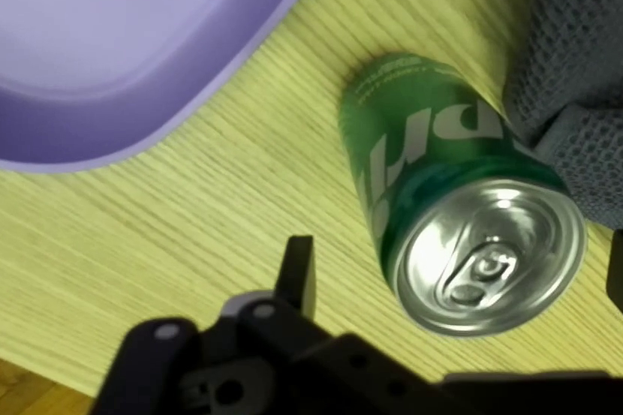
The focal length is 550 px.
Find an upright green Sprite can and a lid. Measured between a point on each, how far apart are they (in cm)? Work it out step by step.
Upright green Sprite can: pixel (398, 124), depth ≈ 18.0 cm
Lid: pixel (489, 267), depth ≈ 15.7 cm
Gap in the image plane ≈ 5.0 cm
Depth gap = 18.0 − 15.7 = 2.3 cm
Total distance = √(gap in the image plane² + depth gap²) = √(5.0² + 2.3²) = 5.5 cm
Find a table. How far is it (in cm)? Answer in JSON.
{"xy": [175, 244], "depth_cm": 25.5}
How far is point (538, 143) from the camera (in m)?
0.246
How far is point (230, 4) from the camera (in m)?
0.202
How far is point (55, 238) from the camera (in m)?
0.244
